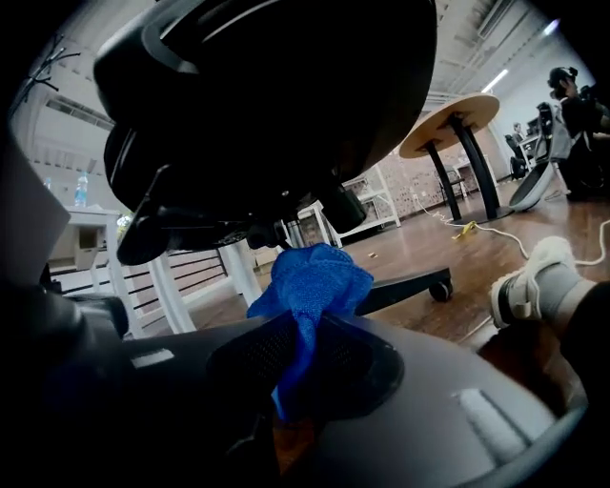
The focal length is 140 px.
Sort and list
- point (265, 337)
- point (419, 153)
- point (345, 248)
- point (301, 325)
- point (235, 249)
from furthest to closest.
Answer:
1. point (345, 248)
2. point (419, 153)
3. point (235, 249)
4. point (301, 325)
5. point (265, 337)

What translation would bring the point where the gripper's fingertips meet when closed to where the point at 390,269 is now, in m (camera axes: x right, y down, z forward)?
(0.440, 0.096, 0.568)

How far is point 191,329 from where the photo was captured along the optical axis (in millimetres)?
564

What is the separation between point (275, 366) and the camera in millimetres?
71

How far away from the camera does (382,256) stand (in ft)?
3.031

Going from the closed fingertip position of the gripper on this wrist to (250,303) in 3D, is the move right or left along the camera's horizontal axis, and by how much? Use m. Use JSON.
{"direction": "left", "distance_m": 0.199}

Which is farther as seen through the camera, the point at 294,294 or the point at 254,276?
the point at 254,276

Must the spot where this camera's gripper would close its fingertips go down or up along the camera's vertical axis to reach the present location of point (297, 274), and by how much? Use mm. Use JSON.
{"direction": "up", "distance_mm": 27}

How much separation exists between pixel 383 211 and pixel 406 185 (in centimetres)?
80.1

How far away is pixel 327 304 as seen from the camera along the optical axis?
0.096m

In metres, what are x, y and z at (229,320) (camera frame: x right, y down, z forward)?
(-0.443, 0.460, 0.702)

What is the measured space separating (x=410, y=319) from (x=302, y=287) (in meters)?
0.378

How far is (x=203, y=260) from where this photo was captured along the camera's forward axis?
7.784 ft

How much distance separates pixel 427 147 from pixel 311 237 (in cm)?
217.0

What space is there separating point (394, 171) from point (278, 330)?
3339 mm

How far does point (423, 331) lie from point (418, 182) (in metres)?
3.308

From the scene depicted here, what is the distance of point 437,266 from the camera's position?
1.560ft

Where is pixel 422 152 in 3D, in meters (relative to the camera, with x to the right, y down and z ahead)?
(1.155, -0.872, 1.063)

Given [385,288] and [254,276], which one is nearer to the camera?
[385,288]

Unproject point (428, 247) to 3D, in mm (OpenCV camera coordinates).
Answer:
(741, 42, 719)

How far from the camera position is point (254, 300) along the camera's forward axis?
0.477 metres

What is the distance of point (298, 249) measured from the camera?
4.92 inches

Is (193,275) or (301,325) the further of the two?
(193,275)

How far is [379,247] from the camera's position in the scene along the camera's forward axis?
1226mm

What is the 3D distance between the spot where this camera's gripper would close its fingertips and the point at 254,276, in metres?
0.452

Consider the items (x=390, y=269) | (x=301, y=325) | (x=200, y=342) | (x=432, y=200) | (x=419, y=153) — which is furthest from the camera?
(x=432, y=200)

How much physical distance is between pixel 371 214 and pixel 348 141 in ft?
8.700
